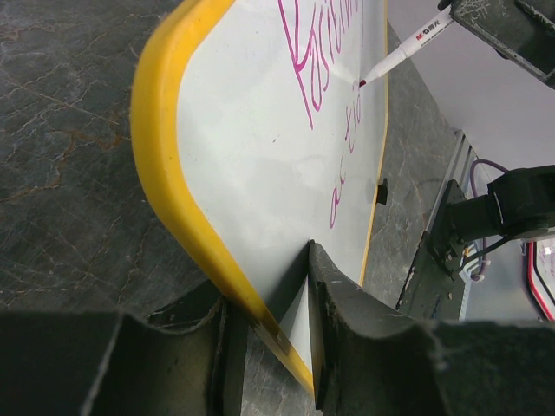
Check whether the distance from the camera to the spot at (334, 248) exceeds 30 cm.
no

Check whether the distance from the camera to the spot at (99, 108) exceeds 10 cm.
yes

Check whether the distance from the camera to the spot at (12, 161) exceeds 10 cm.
yes

